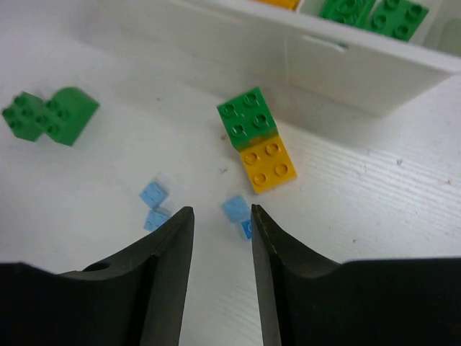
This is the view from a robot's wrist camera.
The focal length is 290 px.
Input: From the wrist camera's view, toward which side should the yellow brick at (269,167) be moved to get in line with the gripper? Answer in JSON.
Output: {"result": "left"}
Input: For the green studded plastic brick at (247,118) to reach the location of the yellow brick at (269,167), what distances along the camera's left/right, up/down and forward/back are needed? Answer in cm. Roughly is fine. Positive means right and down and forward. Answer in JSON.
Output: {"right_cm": 2, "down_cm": 3, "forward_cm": 1}
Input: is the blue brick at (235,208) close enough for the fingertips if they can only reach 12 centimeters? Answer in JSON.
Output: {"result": true}
